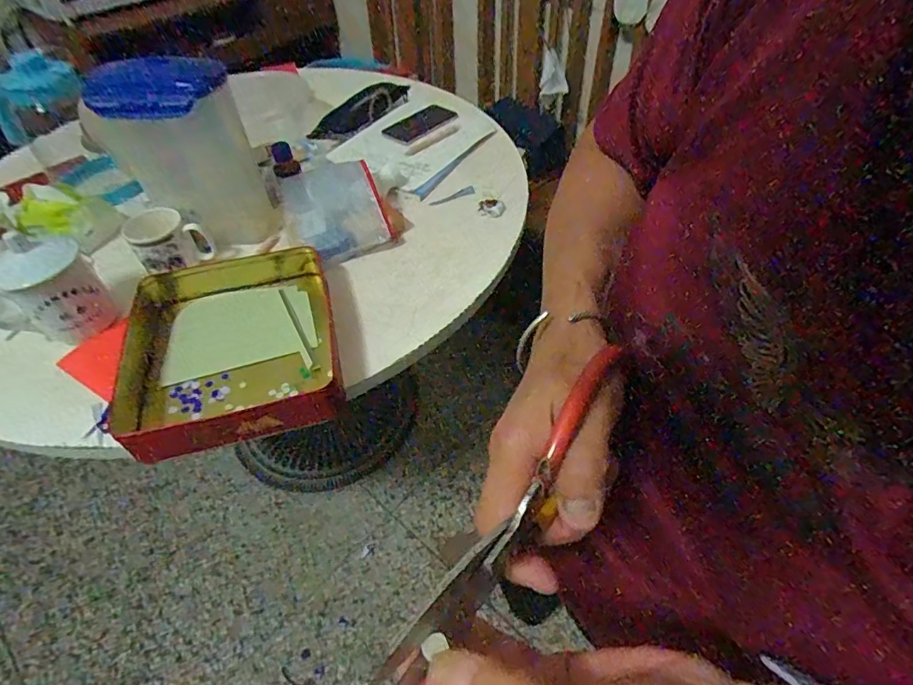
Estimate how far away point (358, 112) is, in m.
1.065
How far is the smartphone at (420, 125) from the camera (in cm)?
105.5
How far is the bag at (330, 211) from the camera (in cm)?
81.1
